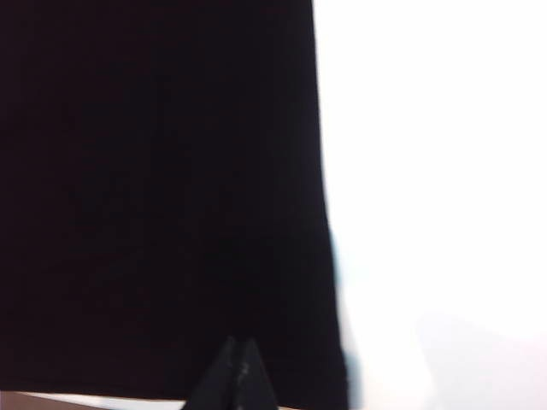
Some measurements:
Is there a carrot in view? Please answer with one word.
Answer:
No
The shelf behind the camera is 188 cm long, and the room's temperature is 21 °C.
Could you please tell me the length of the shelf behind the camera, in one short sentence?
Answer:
The shelf behind the camera is 188 cm long.
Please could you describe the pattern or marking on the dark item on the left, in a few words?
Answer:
Plain, with no clear pattern
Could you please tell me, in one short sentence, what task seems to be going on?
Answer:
The gripper seems to be close to a dark, cloth-like item, perhaps to handle it, but the exact task isn't clear.
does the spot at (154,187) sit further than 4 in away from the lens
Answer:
yep
